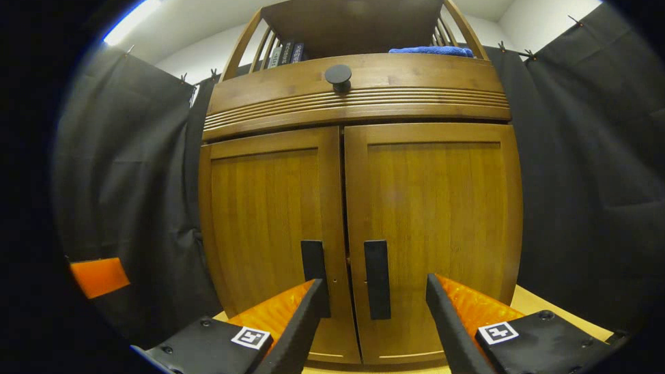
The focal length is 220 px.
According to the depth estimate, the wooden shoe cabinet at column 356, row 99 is 31 cm from the camera.
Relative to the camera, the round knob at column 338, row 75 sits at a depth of 28 cm.
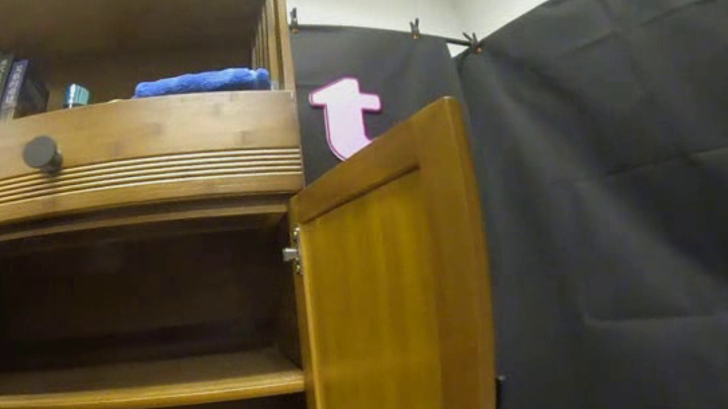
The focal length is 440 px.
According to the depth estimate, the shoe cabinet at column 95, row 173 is 41 cm from the camera.
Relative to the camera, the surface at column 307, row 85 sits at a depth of 117 cm.
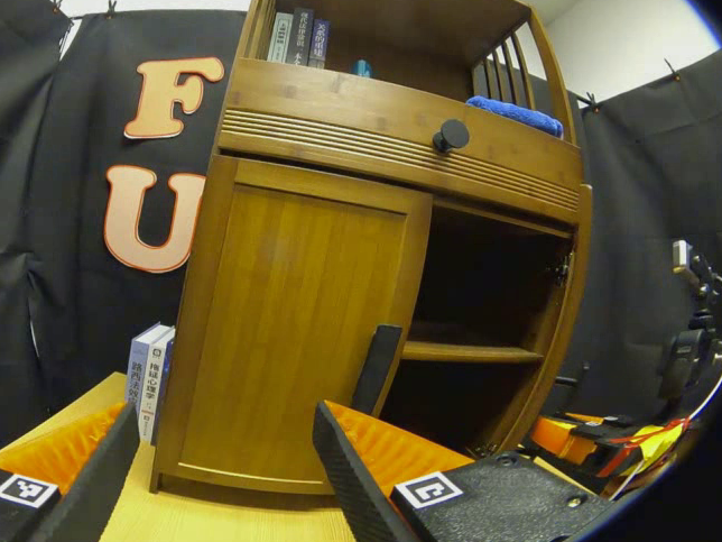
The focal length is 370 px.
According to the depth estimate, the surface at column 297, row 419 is 42 cm from the camera.
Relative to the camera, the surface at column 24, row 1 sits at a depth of 36 cm.
